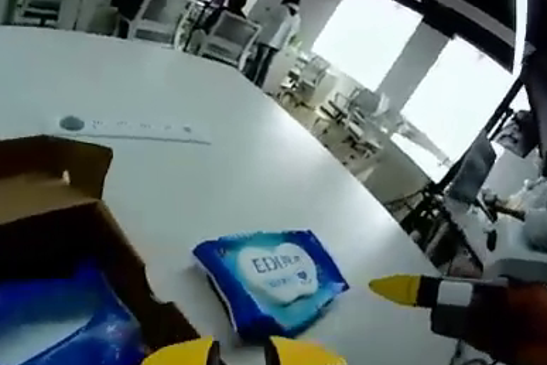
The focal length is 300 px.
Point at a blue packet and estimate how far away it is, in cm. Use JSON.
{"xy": [277, 280], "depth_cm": 30.2}
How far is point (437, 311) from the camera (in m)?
0.203
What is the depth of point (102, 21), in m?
2.125
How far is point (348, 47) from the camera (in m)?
4.627
